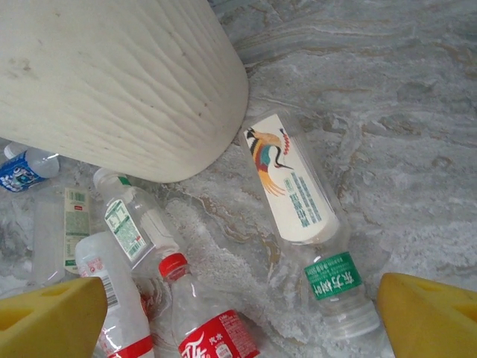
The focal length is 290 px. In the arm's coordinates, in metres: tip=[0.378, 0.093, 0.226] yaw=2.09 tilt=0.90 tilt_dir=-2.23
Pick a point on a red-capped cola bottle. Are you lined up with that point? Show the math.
Red-capped cola bottle: pixel (212, 332)
Spot straight below the gripper: (329, 288)
Offset right in the picture ≈ -0.102 m
Offset up in the picture ≈ -0.034 m
Picture right, in the arm's axes = (cos(yaw), sin(yaw)) = (cos(2.09), sin(2.09)) = (-0.496, 0.868)
Picture up, in the arm's axes = (-sin(yaw), cos(yaw)) = (-0.868, -0.496)
Move = offset right * picture right + offset up * picture up = -0.102 * (-0.496, 0.868) + (-0.034) * (-0.868, -0.496) = (0.080, -0.072) m
New position = tip + move = (0.378, 0.093) + (0.080, -0.072) = (0.458, 0.021) m
Distance to move = sqrt(0.080^2 + (-0.072)^2) = 0.108 m
Lined up (within 0.02 m)? 0.108 >= 0.02, so no
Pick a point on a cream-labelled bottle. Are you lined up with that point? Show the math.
Cream-labelled bottle: pixel (294, 186)
Spot straight below the gripper: (329, 288)
Offset right in the picture ≈ -0.016 m
Offset up in the picture ≈ 0.082 m
Picture right, in the arm's axes = (cos(yaw), sin(yaw)) = (cos(2.09), sin(2.09)) = (-0.496, 0.868)
Picture up, in the arm's axes = (-sin(yaw), cos(yaw)) = (-0.868, -0.496)
Move = offset right * picture right + offset up * picture up = -0.016 * (-0.496, 0.868) + 0.082 * (-0.868, -0.496) = (-0.063, -0.055) m
New position = tip + move = (0.378, 0.093) + (-0.063, -0.055) = (0.315, 0.038) m
Distance to move = sqrt((-0.063)^2 + (-0.055)^2) = 0.084 m
Lined up (within 0.02 m)? 0.084 >= 0.02, so no
